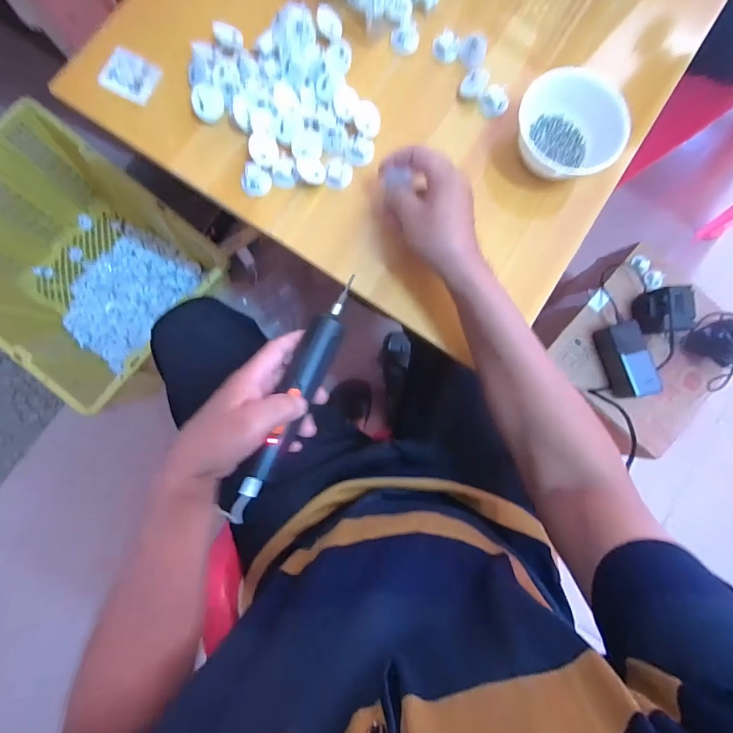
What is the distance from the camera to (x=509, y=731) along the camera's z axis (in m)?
0.192

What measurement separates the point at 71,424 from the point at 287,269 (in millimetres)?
594

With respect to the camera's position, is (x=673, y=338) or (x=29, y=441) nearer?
(x=673, y=338)

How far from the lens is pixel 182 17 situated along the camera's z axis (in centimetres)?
44.0

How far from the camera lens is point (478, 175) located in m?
0.463

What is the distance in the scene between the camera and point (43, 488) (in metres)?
0.851

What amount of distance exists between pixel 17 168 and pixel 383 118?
2.438 ft

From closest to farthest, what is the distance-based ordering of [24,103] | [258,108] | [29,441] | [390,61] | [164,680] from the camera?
[164,680], [258,108], [390,61], [24,103], [29,441]

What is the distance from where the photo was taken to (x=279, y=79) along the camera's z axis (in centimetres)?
42.5

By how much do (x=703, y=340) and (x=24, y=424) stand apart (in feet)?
4.376

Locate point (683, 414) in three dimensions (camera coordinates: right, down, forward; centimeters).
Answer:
(55.6, 8.3, 70.2)

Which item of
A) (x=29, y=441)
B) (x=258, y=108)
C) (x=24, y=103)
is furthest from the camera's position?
(x=29, y=441)

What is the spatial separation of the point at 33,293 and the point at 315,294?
0.632 metres

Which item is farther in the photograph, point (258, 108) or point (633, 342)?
point (633, 342)

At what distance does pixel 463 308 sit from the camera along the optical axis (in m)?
0.368

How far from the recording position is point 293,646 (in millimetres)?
255

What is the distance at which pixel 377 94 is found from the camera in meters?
0.449

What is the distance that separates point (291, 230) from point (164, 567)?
341mm

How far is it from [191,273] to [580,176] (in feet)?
2.378

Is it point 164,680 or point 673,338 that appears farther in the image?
point 673,338

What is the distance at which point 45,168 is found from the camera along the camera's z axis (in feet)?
2.471

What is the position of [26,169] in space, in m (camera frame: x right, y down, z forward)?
(-0.663, -0.385, 0.732)

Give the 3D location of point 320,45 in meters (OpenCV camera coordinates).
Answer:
(-0.052, -0.360, 0.429)
